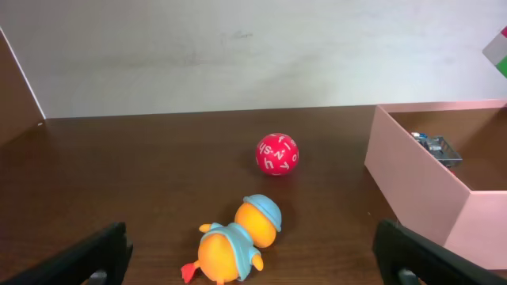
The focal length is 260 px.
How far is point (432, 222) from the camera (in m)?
0.263
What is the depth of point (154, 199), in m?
0.374
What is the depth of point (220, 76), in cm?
60.6
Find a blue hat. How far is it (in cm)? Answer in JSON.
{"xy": [261, 202], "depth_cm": 28.8}
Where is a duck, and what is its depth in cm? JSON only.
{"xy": [227, 252], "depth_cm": 23.9}
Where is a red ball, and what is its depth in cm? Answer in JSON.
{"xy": [277, 151], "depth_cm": 37.0}
